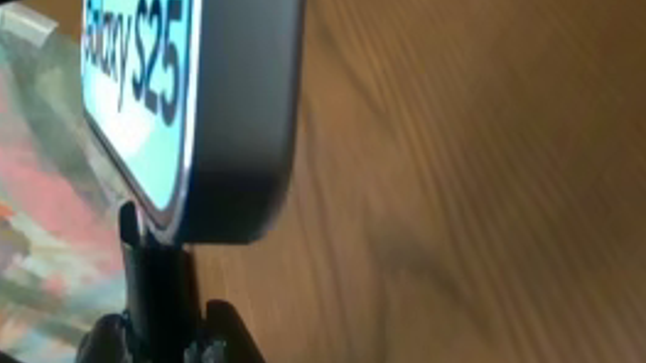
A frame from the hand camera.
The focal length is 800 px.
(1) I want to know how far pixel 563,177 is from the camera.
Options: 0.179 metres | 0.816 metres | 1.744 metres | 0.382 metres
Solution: 0.382 metres
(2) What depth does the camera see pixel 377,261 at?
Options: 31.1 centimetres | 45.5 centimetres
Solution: 45.5 centimetres
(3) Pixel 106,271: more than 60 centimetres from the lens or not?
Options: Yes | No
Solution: Yes
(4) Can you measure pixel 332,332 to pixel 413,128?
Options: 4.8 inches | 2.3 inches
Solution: 4.8 inches
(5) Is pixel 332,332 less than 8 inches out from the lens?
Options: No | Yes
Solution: No
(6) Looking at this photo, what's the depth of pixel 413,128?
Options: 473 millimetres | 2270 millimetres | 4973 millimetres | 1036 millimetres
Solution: 473 millimetres
